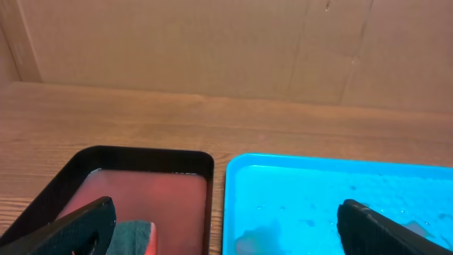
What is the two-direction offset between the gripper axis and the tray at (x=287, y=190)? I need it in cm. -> 8.6 centimeters right and 15.6 centimeters down
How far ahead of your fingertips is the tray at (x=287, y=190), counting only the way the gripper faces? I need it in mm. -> Around 189 millimeters
